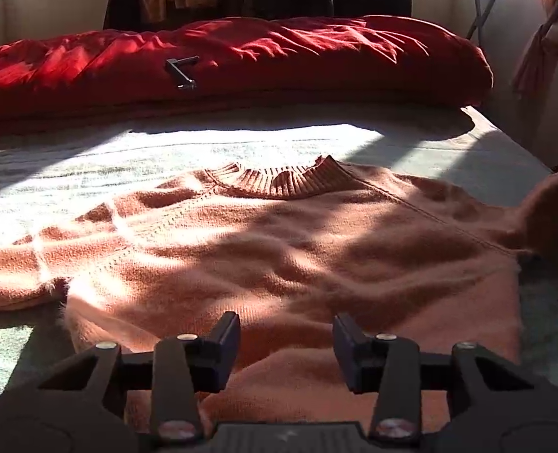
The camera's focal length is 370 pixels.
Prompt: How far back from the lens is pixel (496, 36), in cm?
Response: Close to 181.3 cm.

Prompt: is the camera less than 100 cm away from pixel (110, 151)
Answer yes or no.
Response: Yes.

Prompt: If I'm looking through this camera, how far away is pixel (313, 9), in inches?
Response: The camera is 50.1 in from pixel (313, 9).

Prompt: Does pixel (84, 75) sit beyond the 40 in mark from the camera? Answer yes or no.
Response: No.

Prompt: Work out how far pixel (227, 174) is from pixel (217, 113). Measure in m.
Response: Looks like 0.255 m.

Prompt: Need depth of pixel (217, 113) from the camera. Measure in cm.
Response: That's 67.9 cm.

